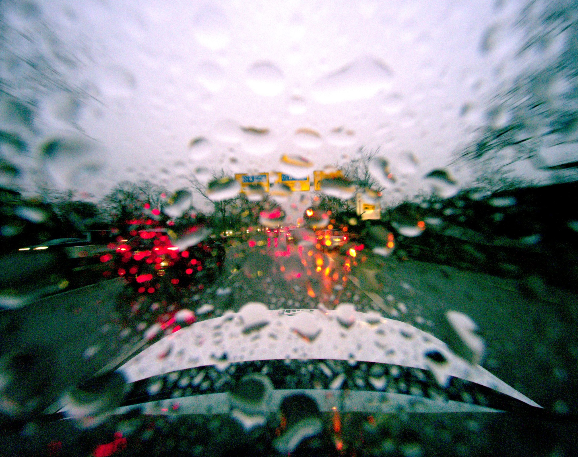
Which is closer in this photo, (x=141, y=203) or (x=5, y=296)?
(x=5, y=296)

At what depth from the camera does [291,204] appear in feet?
71.2

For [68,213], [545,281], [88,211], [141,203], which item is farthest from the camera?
[141,203]

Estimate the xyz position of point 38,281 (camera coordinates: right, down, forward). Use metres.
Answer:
(-7.88, 1.64, 6.68)

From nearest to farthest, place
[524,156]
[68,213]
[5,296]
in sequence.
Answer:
[5,296], [524,156], [68,213]

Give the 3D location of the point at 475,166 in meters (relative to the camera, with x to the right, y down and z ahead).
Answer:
(10.91, -3.55, 12.90)

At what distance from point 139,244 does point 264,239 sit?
54.6 ft

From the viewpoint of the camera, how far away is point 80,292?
16.2 feet

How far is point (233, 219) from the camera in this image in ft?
70.6

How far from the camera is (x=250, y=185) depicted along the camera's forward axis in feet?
70.4

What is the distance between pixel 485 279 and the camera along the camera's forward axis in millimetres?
6265

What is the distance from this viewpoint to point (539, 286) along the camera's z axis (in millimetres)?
5484

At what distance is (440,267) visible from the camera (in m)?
8.22

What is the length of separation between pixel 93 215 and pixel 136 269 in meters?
44.6

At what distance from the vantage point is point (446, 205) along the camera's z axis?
2195cm

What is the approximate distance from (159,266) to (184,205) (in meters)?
17.3

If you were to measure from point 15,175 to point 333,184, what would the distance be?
19.8 meters

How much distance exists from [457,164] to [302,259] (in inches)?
573

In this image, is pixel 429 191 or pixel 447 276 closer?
pixel 447 276

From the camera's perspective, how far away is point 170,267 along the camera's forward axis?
5488 mm

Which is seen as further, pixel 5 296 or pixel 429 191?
pixel 429 191

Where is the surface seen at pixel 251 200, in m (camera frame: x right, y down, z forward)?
(-4.19, -2.62, 21.63)

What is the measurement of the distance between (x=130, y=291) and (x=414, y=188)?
21999mm
